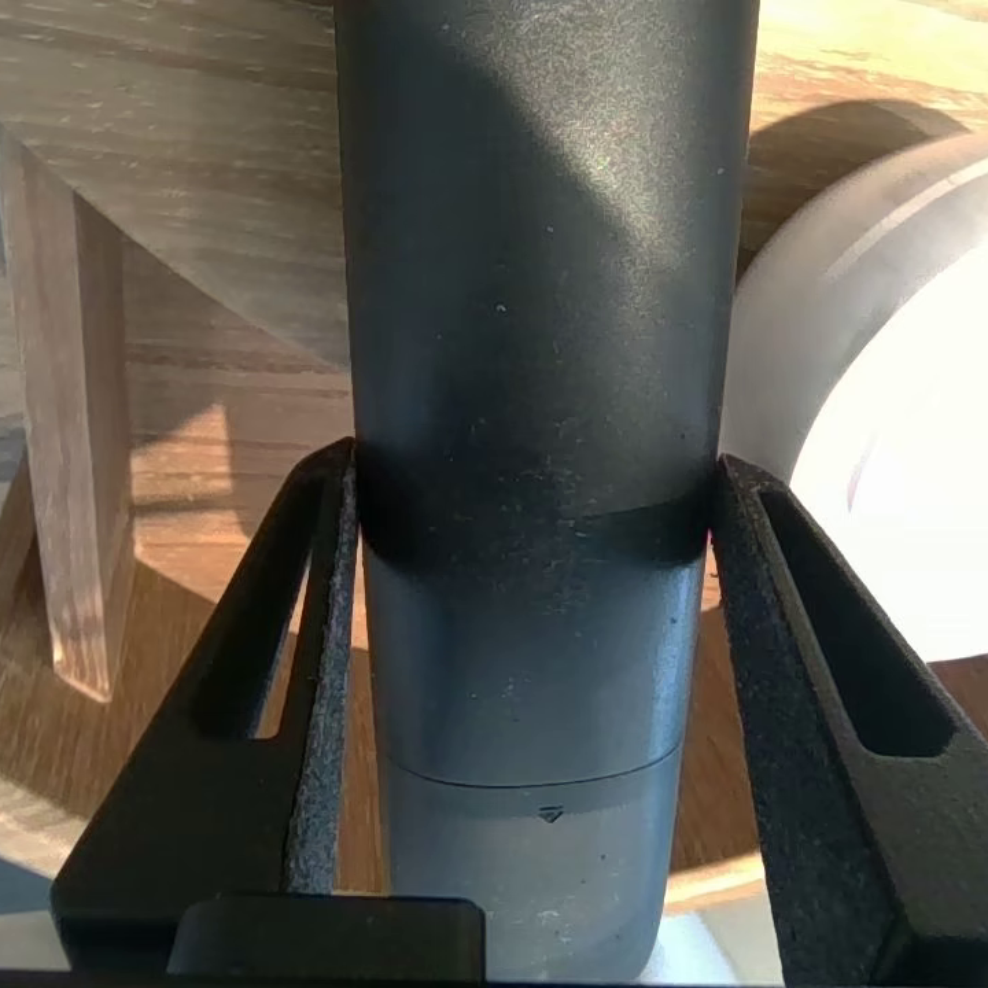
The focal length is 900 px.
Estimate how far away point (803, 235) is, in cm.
13.1
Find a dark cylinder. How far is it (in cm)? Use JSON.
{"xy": [541, 118], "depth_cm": 9.6}
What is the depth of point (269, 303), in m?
0.15
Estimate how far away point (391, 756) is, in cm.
14.6
